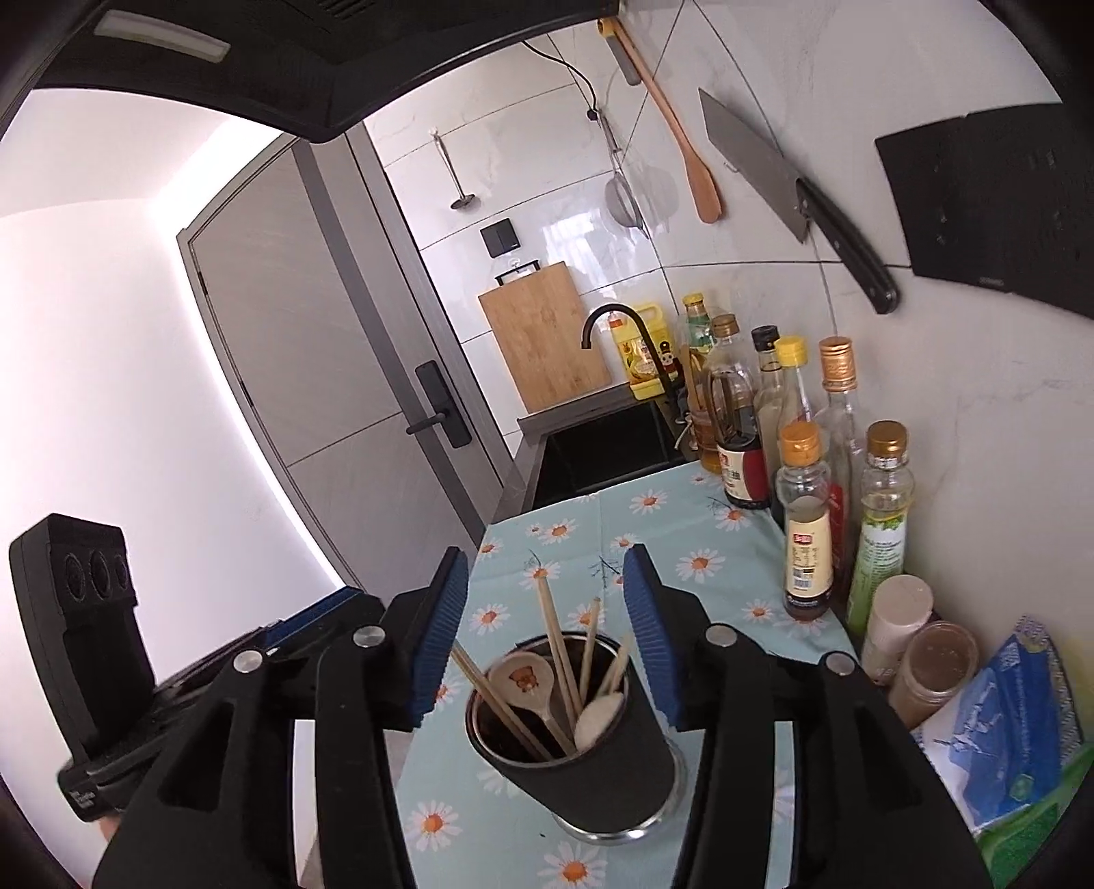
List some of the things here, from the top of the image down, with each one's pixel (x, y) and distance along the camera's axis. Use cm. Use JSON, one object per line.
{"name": "kitchen knife", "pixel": [796, 200], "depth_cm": 25.5}
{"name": "wooden spoon", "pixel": [707, 200], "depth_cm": 45.9}
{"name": "wooden cutting board", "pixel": [536, 320], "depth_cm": 109.1}
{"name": "glass sauce bottle", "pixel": [791, 351], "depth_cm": 32.8}
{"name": "yellow plastic bottle", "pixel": [643, 380], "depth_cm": 107.9}
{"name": "glass sauce bottle", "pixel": [769, 396], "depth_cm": 41.5}
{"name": "glass sauce bottle", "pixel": [840, 420], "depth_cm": 27.6}
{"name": "glass sauce bottle", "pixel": [803, 482], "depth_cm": 28.9}
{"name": "glass sauce bottle", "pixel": [887, 483], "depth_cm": 22.4}
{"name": "wooden spoon", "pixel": [526, 680], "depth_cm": 25.5}
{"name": "wooden chopstick", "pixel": [610, 682], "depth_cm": 21.3}
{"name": "wooden chopstick", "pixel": [567, 683], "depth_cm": 24.5}
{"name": "wooden chopstick", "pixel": [502, 710], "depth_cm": 23.3}
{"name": "wooden spoon", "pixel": [598, 715], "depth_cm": 19.1}
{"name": "black utensil holder", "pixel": [613, 790], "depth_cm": 19.0}

